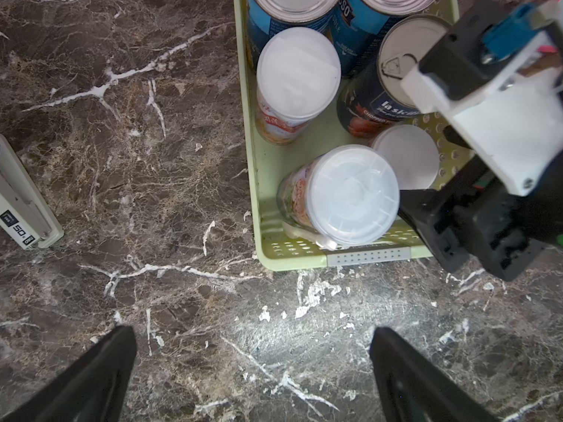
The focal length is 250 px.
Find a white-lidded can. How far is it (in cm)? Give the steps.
Pixel: (298, 64)
Endpoints: (257, 84), (338, 87)
Size in pixels = √((338 − 257)² + (87 − 84)²) = 81 px
Real size ≈ 6.3 cm
Depth = focal length × real size / size in pixels = 250 × 6.3 / 81 = 19.4 cm
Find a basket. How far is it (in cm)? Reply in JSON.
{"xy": [283, 253], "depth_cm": 25.1}
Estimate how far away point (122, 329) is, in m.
0.088
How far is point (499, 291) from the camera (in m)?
0.316
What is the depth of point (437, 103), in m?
0.143
